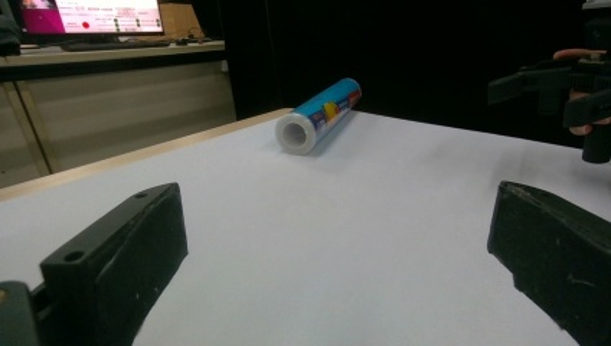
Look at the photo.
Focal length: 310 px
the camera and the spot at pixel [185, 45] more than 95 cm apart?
yes
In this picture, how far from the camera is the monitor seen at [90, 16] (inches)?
~56.9 in
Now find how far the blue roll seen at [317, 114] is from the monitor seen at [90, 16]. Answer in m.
~1.575 m
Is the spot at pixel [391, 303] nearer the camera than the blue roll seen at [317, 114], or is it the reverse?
the spot at pixel [391, 303]
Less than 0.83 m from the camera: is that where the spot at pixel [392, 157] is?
yes
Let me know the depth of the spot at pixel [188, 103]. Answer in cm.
~172.5 cm
